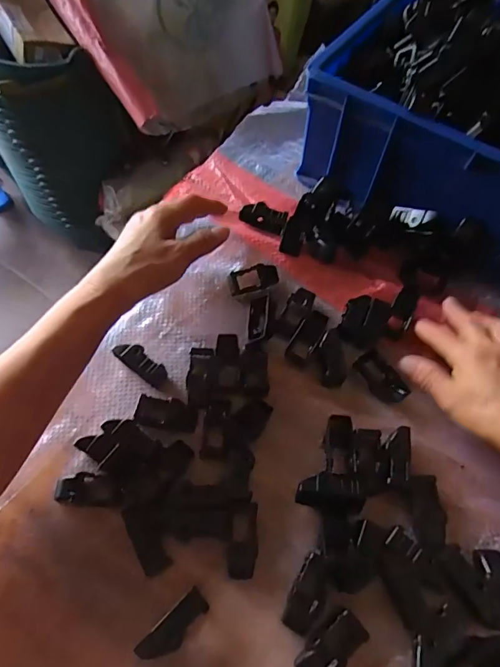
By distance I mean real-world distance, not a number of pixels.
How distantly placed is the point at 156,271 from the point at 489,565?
321 mm

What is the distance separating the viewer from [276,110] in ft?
1.805

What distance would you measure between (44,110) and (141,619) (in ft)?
4.114

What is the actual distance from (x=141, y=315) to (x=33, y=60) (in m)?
0.805

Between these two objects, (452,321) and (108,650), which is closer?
(108,650)

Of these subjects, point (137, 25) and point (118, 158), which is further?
point (118, 158)

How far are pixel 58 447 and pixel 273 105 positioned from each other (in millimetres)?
471

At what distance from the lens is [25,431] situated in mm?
297

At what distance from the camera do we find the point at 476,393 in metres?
0.329

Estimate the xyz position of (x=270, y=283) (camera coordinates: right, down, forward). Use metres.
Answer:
(0.021, -0.050, 0.430)

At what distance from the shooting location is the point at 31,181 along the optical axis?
109.4cm

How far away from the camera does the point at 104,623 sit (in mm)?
301

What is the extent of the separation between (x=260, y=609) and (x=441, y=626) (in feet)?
0.393

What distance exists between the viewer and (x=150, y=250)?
317mm

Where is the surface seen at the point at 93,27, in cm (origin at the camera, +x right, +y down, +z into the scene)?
(-32.2, -63.0, 89.5)

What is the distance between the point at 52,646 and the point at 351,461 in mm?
246

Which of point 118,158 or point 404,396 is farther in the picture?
point 118,158

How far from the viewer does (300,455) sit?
13.99 inches

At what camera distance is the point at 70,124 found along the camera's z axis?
3.903ft

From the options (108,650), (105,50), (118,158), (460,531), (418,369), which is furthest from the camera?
(118,158)

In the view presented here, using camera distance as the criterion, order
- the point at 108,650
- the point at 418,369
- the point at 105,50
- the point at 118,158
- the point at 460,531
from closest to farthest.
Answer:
the point at 108,650, the point at 460,531, the point at 418,369, the point at 105,50, the point at 118,158

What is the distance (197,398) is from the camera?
365mm

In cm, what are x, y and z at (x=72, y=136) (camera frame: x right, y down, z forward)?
(-49.5, -54.8, 120.7)
